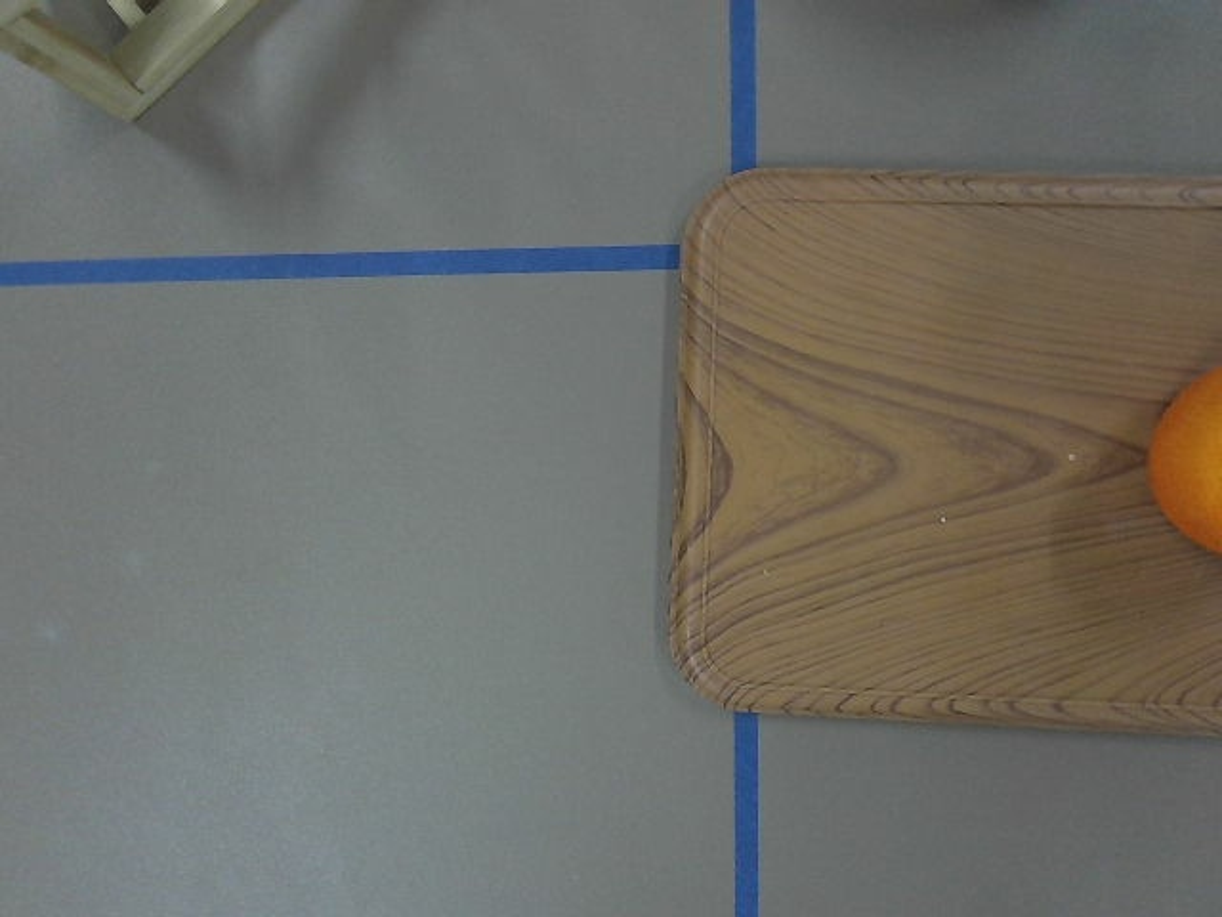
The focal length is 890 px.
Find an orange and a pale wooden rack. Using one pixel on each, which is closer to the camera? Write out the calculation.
Orange: pixel (1186, 447), depth ≈ 31.0 cm
Pale wooden rack: pixel (172, 33), depth ≈ 35.4 cm
Depths: 31.0 < 35.4
Closer to the camera: orange
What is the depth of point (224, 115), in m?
0.368
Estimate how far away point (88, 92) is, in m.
0.340
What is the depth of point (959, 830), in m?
0.365
